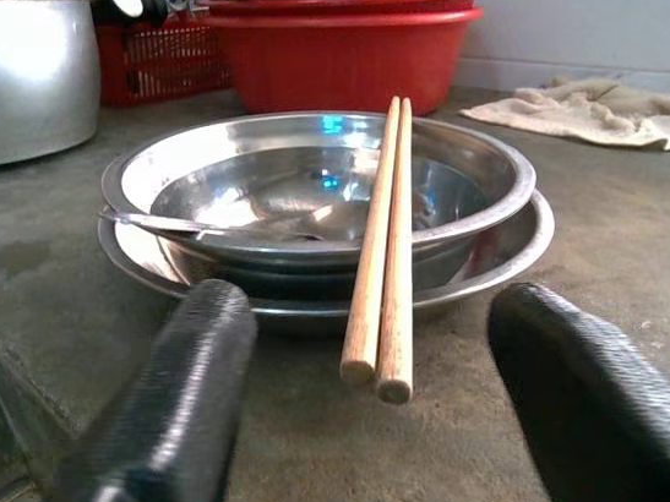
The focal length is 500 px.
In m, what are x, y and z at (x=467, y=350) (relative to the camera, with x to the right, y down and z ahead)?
(0.045, 0.034, 0.168)

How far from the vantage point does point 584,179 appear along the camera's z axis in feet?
1.070

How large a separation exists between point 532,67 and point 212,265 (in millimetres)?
540

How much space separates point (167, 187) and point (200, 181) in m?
0.017

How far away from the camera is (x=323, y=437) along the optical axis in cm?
13.5

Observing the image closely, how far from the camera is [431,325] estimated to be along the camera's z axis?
181mm

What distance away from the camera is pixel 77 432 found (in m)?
0.138

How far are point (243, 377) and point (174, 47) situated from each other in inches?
22.34

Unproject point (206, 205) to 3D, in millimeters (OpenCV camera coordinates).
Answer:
(-57, -20, 220)

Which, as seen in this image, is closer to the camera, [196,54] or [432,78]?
[432,78]

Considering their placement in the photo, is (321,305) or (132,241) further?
(132,241)

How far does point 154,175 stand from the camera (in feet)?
0.681

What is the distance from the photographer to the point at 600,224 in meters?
0.261

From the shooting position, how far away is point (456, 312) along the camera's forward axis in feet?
0.617

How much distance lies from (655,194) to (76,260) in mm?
328

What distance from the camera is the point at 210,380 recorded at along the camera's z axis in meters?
0.067

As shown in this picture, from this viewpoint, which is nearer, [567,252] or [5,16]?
[567,252]
